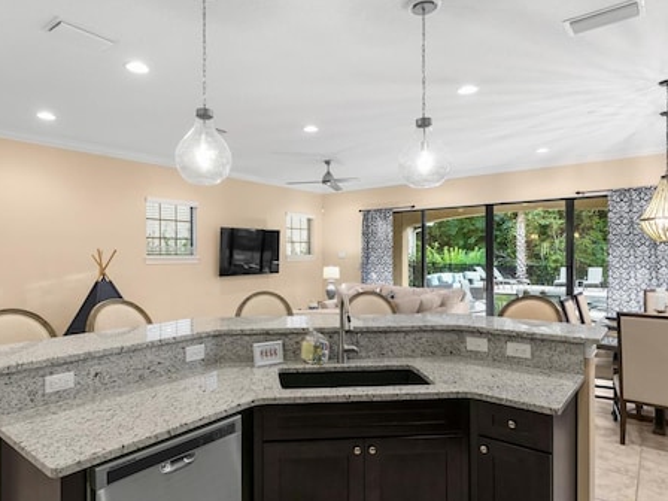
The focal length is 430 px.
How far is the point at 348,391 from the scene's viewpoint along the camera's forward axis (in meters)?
1.97

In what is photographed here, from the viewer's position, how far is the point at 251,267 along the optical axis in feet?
24.0

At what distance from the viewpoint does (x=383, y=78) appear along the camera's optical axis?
350 centimetres

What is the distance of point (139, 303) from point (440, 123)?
4425 millimetres

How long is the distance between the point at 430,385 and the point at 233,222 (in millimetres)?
5621

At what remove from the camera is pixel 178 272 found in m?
6.26

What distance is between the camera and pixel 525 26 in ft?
8.99

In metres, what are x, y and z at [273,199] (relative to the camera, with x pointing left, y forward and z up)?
(1.16, 8.01, 0.96)

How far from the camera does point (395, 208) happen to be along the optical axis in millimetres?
8370

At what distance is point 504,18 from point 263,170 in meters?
4.91

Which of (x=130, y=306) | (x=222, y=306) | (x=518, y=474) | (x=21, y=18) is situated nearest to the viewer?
(x=518, y=474)

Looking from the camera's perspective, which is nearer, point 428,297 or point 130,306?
point 130,306

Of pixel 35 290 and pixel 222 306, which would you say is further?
pixel 222 306

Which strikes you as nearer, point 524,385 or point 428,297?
point 524,385

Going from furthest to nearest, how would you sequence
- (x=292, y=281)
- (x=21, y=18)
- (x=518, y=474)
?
(x=292, y=281)
(x=21, y=18)
(x=518, y=474)

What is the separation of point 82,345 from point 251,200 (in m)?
5.73

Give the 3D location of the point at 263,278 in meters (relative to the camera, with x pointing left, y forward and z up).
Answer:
(1.31, 7.74, -0.51)

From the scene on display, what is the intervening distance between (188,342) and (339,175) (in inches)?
221

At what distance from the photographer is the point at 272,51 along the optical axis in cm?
296

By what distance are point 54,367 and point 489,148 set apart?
18.1 ft

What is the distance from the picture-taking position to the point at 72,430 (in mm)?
1482

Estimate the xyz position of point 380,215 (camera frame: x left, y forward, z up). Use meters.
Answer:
(-0.89, 8.50, 0.68)

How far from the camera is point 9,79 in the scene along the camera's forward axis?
325 centimetres
